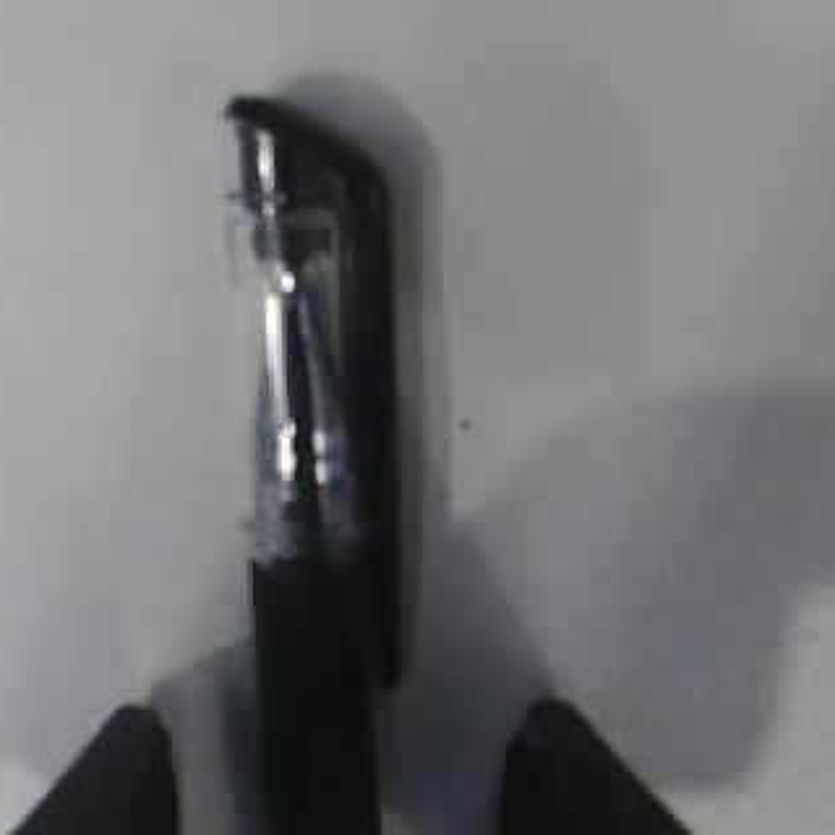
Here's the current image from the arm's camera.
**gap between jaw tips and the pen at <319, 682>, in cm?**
Approximately 1.2 cm.

